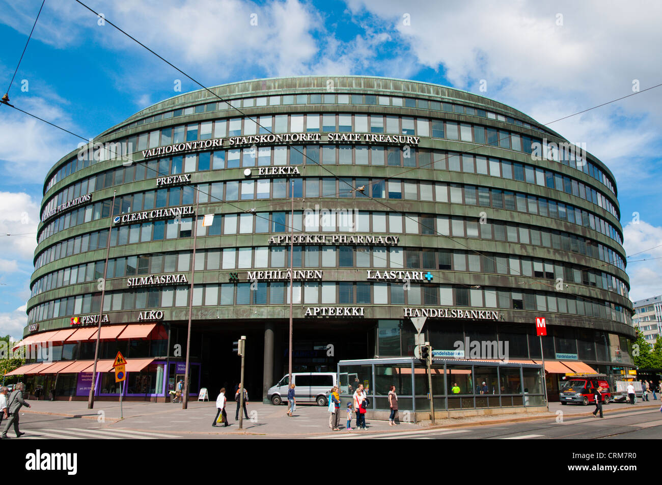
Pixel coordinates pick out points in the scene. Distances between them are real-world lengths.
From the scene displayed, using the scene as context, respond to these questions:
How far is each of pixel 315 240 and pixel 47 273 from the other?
30.5 m

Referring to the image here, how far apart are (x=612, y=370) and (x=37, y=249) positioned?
6316cm

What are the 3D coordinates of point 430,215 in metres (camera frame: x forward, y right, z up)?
(42.66, 8.47, 2.34)

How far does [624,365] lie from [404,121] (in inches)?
1326

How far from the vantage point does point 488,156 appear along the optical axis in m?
45.3

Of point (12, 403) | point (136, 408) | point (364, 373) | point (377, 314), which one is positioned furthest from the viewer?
point (377, 314)

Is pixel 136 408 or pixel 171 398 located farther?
pixel 171 398

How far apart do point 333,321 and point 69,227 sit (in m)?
28.6

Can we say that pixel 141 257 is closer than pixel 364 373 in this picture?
No

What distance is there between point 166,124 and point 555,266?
37986 millimetres

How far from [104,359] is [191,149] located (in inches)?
773

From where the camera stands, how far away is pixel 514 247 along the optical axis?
44125mm

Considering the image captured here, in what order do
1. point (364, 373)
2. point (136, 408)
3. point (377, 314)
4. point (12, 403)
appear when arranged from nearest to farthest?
point (12, 403) < point (364, 373) < point (136, 408) < point (377, 314)

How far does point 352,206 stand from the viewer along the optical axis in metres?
41.4

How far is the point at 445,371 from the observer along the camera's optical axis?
24297mm

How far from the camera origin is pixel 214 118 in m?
44.6

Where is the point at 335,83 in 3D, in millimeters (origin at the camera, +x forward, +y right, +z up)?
(47250, 456, 15019)

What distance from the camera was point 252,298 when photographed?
1592 inches

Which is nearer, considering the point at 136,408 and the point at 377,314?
the point at 136,408

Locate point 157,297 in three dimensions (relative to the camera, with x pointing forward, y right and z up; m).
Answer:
(42.47, -14.69, -4.66)

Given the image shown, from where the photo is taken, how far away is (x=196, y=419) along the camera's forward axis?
2520 cm

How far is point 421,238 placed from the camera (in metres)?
41.7
